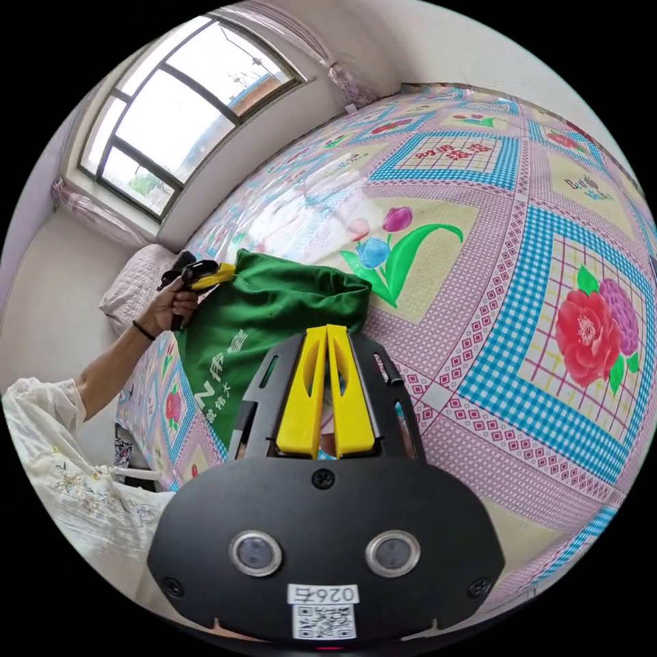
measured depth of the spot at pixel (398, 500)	3.8 centimeters
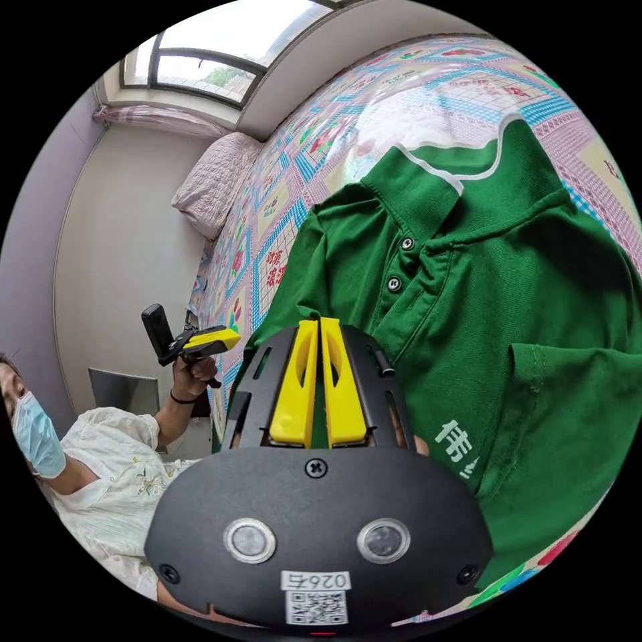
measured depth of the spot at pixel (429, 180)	14.3 centimeters
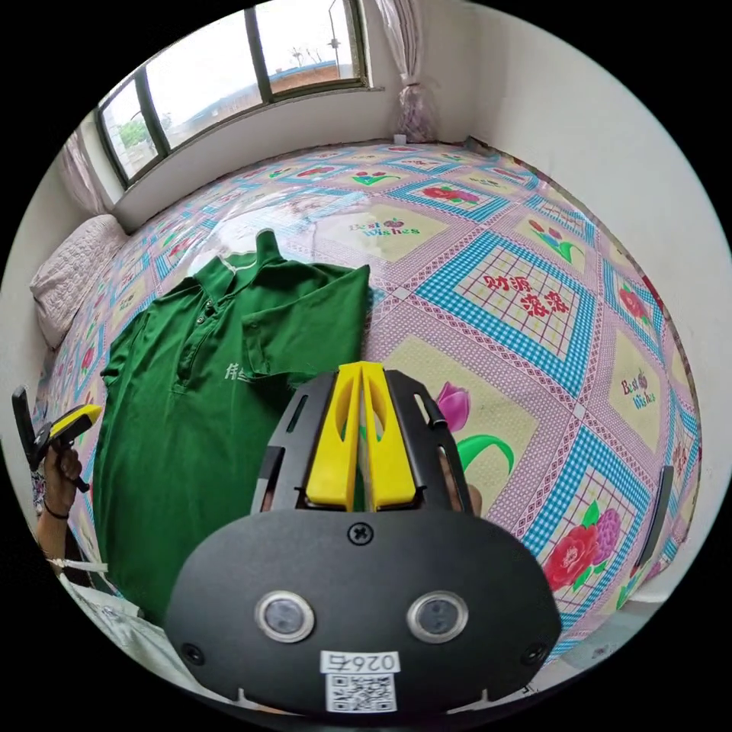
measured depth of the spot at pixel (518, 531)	15.9 centimeters
